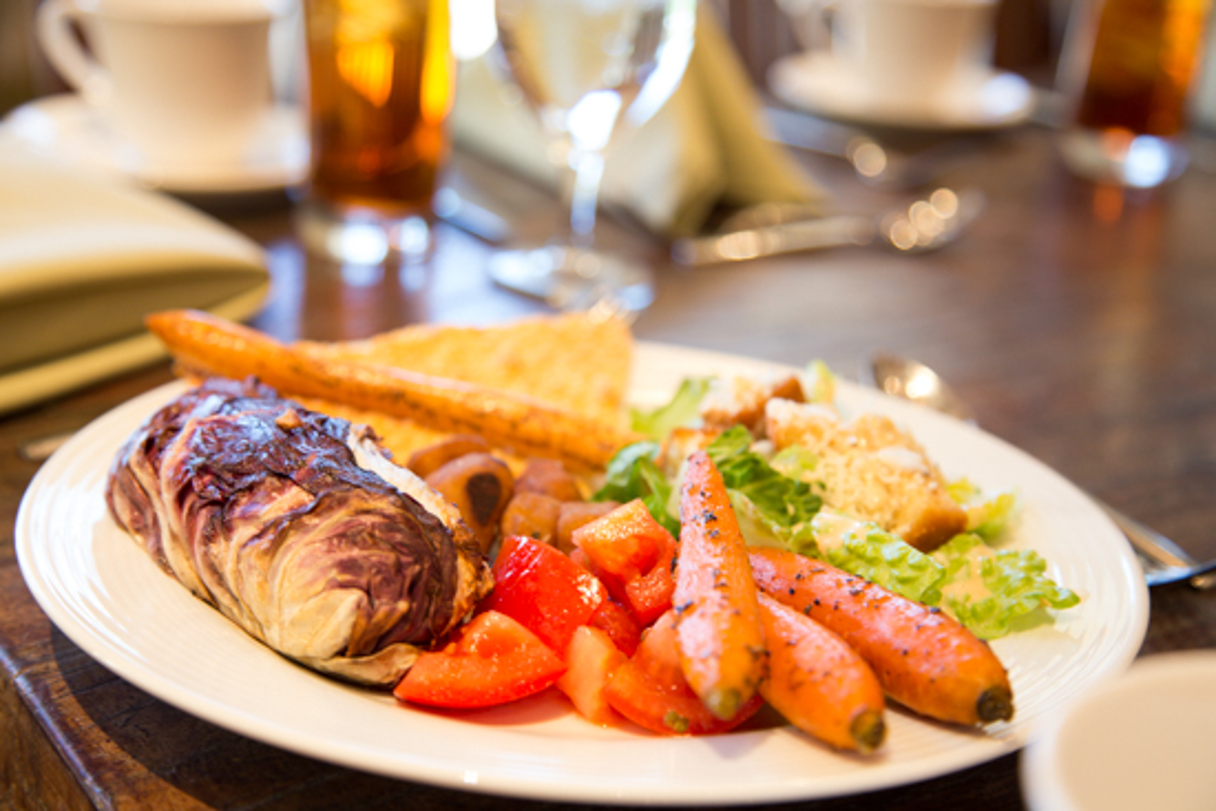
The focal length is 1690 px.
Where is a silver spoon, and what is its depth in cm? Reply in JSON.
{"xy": [832, 230], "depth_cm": 64.0}
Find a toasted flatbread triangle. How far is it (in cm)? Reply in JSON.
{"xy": [500, 363], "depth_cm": 46.2}
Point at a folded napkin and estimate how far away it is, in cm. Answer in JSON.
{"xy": [659, 149], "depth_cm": 60.1}
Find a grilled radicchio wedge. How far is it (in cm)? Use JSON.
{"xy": [297, 531], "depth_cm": 32.5}
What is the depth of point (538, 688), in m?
0.330
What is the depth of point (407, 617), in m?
0.324
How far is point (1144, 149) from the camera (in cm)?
74.6
